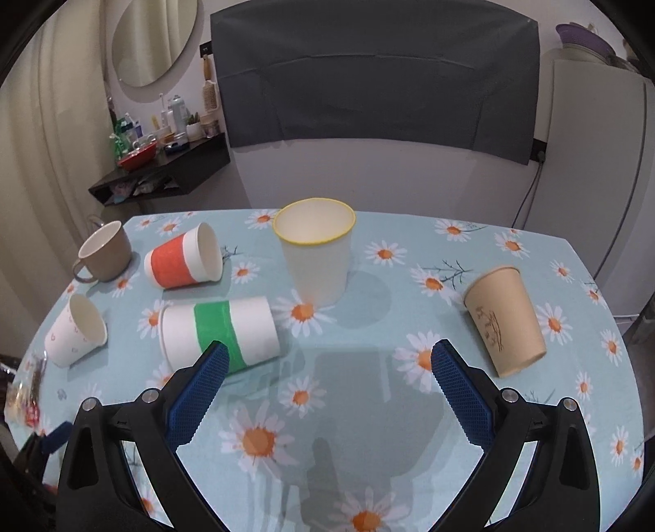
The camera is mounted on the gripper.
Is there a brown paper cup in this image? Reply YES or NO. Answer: YES
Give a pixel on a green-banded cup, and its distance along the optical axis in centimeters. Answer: (220, 333), 17.0 cm
